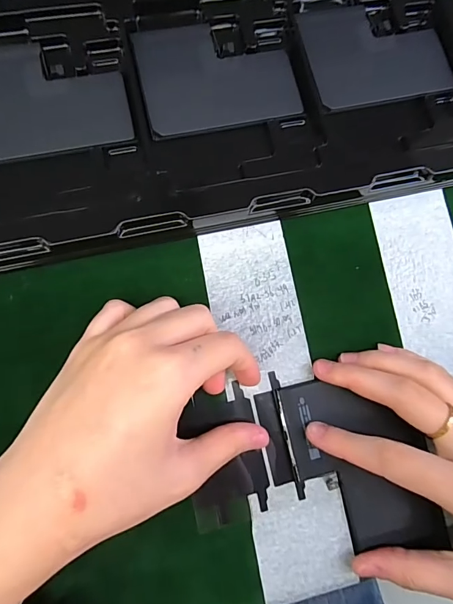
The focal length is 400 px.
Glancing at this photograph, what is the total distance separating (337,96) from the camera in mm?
233

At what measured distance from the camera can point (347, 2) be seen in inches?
9.56

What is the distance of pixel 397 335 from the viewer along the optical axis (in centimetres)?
24.5

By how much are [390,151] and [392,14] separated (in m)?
0.094

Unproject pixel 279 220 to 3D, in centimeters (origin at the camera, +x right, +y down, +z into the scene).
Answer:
(3.2, -5.0, 24.2)

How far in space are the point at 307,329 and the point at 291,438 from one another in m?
0.060

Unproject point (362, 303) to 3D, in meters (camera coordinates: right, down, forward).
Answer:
(0.081, 0.000, 0.244)

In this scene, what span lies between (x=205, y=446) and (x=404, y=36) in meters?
0.270

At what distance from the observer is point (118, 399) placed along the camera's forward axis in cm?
16.7

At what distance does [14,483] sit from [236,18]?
26.8 centimetres

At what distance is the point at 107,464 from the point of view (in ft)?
0.540

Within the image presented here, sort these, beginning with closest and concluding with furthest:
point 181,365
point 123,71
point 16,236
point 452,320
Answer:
point 181,365
point 16,236
point 123,71
point 452,320

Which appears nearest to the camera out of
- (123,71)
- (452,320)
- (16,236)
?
(16,236)

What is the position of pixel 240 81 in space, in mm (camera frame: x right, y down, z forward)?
(8, -132, 229)

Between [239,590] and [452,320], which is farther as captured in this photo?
[452,320]

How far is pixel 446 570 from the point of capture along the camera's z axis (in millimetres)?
210

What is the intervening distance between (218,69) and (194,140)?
0.047 m

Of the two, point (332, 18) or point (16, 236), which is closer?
point (16, 236)

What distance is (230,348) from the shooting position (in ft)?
0.636

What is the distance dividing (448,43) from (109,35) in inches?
8.25

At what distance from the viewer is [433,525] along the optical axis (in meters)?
0.227

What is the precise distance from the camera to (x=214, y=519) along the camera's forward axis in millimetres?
224

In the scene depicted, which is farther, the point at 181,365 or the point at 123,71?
the point at 123,71
